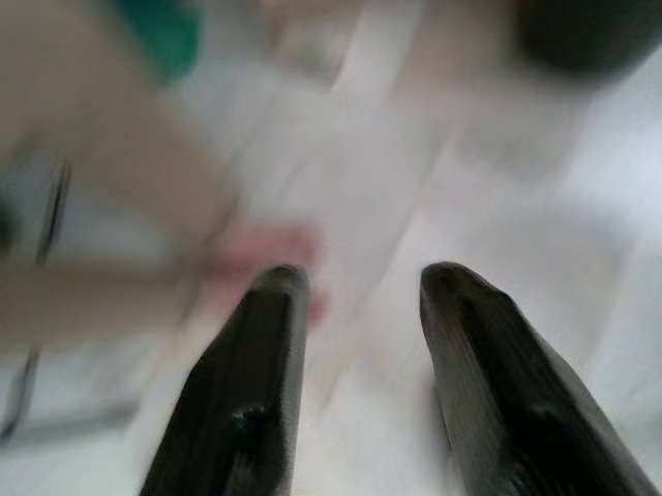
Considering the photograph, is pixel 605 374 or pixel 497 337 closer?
pixel 497 337

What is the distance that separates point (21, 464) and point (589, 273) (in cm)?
107.5

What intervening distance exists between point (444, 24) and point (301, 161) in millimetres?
401

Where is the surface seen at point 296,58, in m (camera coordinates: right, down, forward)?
(-0.077, -0.393, 0.866)

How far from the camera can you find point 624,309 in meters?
0.622

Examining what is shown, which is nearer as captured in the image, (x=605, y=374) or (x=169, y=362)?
(x=605, y=374)

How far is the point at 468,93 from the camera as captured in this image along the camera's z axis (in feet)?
2.630

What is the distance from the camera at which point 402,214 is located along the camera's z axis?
736mm

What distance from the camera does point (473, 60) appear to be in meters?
0.816

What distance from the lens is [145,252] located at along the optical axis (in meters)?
0.861

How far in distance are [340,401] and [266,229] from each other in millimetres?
313

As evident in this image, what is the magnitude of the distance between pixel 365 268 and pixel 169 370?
413 mm

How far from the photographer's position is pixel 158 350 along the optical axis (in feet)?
2.588

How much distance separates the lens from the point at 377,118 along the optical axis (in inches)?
31.90

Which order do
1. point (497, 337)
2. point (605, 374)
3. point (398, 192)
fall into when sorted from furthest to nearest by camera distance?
point (398, 192) > point (605, 374) > point (497, 337)

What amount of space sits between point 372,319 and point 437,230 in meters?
0.186

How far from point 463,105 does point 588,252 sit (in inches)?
13.68

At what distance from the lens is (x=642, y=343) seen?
23.88 inches

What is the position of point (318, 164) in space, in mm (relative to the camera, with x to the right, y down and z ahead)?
(-30, -160, 810)

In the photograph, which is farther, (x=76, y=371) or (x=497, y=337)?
(x=76, y=371)

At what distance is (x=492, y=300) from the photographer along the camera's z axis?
7.4 centimetres

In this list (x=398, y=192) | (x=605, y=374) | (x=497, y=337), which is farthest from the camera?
(x=398, y=192)

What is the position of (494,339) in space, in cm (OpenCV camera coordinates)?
(2.6, 1.5, 6.6)
